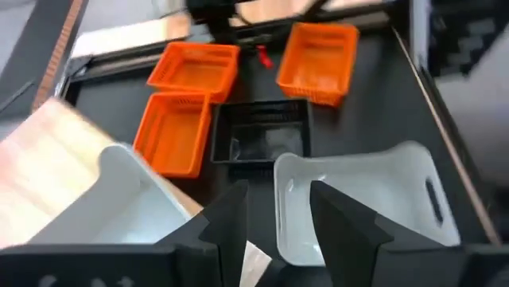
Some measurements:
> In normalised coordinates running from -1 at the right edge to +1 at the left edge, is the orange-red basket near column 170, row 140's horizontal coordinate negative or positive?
Positive
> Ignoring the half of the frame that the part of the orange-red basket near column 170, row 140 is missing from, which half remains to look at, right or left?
Left
